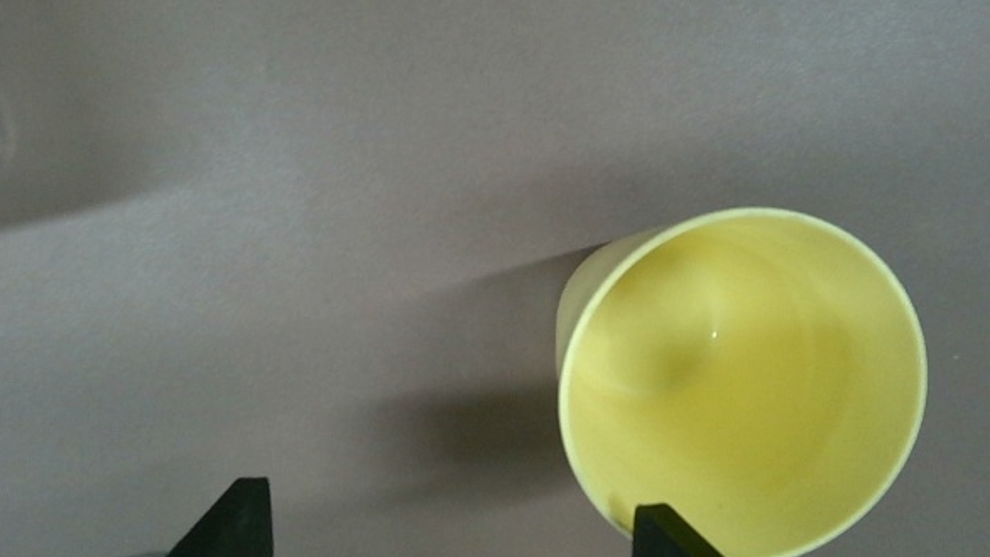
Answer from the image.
(1) For the hand to aim right at the yellow cup seen at <742, 346>, up or down according to its camera?
Solution: Up, in its own frame.
(2) Along the direction of approach, how far does the yellow cup seen at <742, 346> lie ahead of the tips in cm?
Solution: About 3.7cm, forward only.
(3) Is the yellow cup seen at <742, 346> sitting left or right of the fingertips?
Solution: Easy: right.
